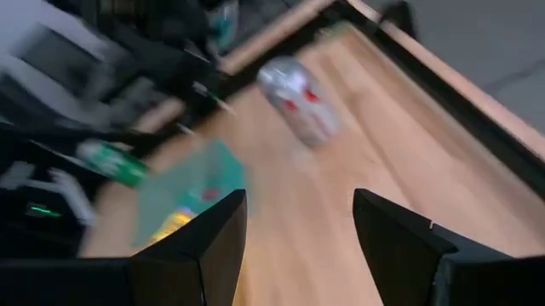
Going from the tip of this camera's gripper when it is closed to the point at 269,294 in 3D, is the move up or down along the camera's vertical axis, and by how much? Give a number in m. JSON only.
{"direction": "down", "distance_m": 0.152}

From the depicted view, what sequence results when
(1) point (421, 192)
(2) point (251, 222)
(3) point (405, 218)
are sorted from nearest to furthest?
(3) point (405, 218)
(1) point (421, 192)
(2) point (251, 222)

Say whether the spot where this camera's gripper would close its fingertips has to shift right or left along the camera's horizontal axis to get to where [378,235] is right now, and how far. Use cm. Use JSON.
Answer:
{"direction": "right", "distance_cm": 2.0}

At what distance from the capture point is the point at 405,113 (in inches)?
14.42

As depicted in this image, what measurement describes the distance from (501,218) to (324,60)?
1.231 feet

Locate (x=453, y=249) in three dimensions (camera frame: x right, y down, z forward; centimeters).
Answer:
(3.9, 2.1, 6.0)

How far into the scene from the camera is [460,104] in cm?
32.3

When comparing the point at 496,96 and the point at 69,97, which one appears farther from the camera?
the point at 69,97

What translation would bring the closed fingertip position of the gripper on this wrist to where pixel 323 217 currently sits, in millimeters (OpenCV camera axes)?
(47, 62, 239)

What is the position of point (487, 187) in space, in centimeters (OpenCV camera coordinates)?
(20.8, 3.4, 27.2)

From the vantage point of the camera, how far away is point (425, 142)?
1.086ft

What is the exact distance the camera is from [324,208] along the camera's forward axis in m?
0.354

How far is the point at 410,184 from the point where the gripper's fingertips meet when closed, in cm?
24.8

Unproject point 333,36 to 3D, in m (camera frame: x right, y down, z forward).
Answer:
(0.110, -0.232, 0.543)

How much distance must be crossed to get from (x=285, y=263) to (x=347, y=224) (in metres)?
0.090

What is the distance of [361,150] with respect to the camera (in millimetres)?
371

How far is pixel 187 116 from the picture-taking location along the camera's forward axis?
63.7 cm

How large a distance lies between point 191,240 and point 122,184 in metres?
0.637

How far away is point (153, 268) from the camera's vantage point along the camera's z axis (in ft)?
0.134

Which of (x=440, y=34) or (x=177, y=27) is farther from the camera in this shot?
(x=440, y=34)

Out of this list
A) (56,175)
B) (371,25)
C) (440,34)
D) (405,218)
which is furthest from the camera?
(440,34)

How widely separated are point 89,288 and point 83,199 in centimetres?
78.2

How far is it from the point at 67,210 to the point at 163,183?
1.530ft

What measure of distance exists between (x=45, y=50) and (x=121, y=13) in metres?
3.389

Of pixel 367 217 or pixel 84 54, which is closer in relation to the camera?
pixel 367 217

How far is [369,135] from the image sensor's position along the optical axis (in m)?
0.378

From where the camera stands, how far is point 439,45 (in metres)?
1.489
